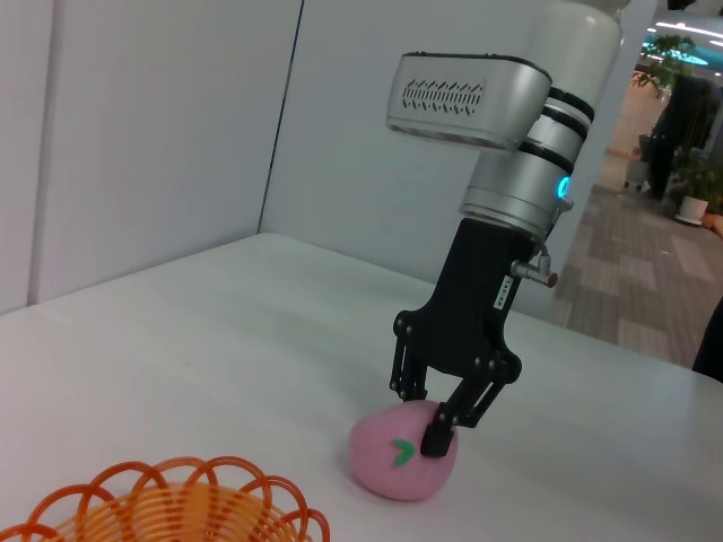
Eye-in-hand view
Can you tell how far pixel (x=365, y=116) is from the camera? About 0.819 metres
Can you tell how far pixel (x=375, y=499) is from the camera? About 0.412 metres
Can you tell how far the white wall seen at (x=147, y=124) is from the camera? About 0.615 metres
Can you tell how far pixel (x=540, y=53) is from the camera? About 0.376 metres
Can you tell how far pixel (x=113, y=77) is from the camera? About 0.559 metres
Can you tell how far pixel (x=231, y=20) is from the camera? About 0.687 metres
